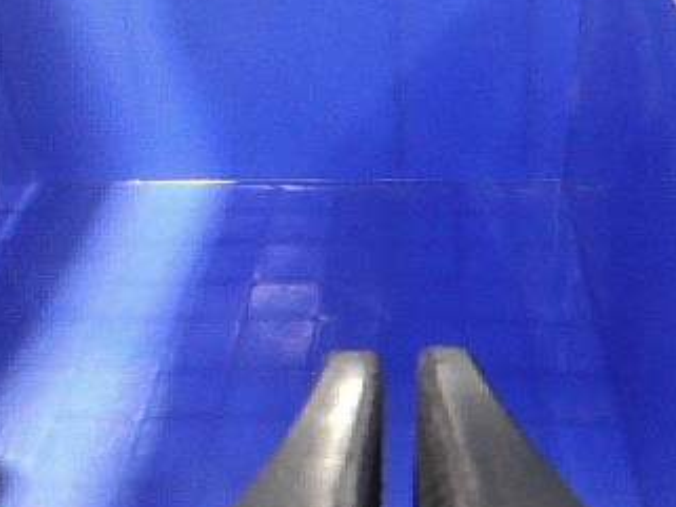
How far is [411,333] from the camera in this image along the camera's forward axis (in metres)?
0.456

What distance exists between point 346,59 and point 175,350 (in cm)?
17.3

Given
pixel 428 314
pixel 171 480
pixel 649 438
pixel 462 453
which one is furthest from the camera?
pixel 428 314

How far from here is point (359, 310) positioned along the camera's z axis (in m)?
0.473

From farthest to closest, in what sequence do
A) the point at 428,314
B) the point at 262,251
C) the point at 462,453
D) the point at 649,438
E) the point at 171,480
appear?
the point at 262,251, the point at 428,314, the point at 171,480, the point at 649,438, the point at 462,453

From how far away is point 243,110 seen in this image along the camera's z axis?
547 millimetres

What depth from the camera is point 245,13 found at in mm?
517

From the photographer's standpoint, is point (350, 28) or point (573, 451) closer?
point (573, 451)

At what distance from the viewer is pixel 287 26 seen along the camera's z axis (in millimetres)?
519

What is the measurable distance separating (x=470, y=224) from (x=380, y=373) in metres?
0.419

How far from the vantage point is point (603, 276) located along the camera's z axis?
43.3 cm

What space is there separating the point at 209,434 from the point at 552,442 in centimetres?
13.0

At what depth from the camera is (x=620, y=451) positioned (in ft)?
1.273

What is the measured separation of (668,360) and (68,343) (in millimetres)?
258

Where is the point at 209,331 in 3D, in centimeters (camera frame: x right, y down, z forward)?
(-5.6, 3.4, 46.5)

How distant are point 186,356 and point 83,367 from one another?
0.139ft

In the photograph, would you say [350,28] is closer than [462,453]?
No

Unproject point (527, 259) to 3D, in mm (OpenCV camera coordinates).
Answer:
(90, 3, 496)

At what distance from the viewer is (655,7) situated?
339mm

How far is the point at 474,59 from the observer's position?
0.519m

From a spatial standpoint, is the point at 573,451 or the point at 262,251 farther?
the point at 262,251

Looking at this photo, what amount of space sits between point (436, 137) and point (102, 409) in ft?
0.735

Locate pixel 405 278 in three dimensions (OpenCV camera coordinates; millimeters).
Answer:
(32, 12, 490)
